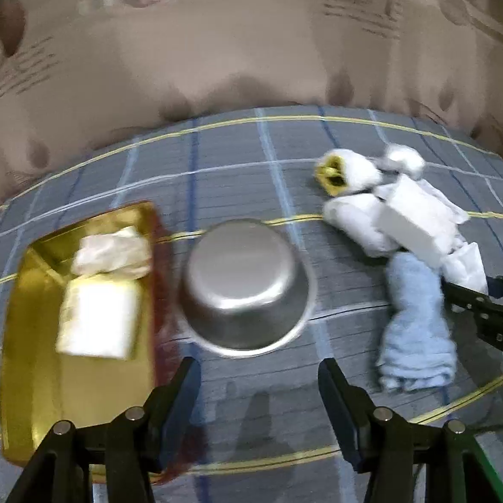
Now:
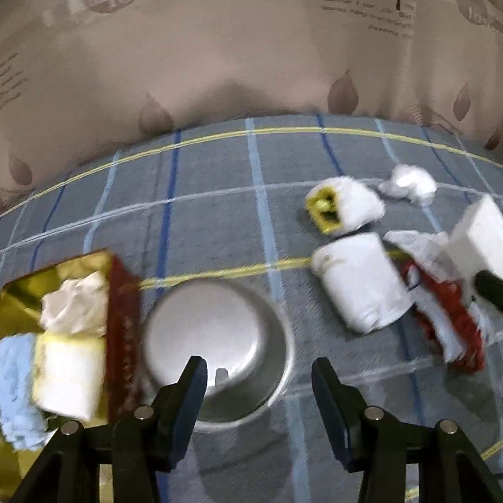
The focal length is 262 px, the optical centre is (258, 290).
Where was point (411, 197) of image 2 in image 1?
[403, 171]
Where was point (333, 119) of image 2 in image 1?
[332, 109]
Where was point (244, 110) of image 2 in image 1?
[252, 101]
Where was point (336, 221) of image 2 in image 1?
[342, 184]
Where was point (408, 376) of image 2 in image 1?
hidden
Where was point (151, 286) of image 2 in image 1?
[183, 237]
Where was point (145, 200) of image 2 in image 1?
[169, 172]
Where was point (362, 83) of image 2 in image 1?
[357, 78]
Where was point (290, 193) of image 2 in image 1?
[299, 166]
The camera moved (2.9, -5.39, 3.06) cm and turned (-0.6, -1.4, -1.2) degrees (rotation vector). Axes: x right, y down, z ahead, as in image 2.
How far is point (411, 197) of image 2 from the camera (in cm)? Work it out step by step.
In image 1: (403, 171)
Lens distortion: too large to triangulate
Depth ≈ 26.4 cm
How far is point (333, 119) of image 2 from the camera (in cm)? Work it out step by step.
In image 1: (332, 109)
Lens distortion: too large to triangulate
Depth ≈ 32.6 cm
